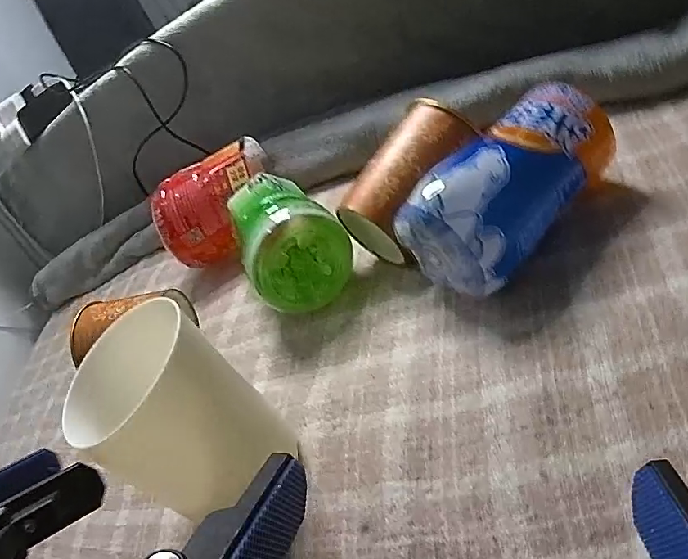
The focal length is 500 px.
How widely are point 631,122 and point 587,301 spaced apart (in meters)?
0.170

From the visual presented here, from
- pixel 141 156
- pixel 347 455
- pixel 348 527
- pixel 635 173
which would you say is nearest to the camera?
pixel 348 527

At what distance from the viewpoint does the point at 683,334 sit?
0.172 meters

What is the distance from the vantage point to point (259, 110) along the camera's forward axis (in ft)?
1.503

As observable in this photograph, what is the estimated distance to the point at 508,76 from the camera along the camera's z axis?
1.101 ft

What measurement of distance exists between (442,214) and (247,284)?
0.205m

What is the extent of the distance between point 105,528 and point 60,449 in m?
0.129

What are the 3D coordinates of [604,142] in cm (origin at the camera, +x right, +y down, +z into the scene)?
(13.5, -7.8, 23.9)

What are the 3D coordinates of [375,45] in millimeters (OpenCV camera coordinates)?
(18, -199, 398)

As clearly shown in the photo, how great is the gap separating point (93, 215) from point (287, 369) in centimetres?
43.7

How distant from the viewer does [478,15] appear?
36.1cm

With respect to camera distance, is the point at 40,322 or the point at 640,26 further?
the point at 40,322

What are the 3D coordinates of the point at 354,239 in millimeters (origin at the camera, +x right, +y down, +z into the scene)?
(6, -25, 318)

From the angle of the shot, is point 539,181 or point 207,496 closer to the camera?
point 207,496

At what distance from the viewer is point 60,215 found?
0.592 m

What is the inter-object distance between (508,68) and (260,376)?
27.7cm

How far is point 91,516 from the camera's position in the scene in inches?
11.14

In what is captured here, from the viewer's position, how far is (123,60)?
0.449 metres

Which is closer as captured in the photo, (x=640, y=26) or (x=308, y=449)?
(x=308, y=449)

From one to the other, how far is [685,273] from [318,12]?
1.136 feet

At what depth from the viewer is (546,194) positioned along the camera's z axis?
0.227 m

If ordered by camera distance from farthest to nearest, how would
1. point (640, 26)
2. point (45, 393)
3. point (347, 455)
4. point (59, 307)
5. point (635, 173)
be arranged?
point (59, 307) > point (45, 393) > point (640, 26) > point (635, 173) > point (347, 455)

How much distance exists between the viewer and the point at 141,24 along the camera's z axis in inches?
41.95
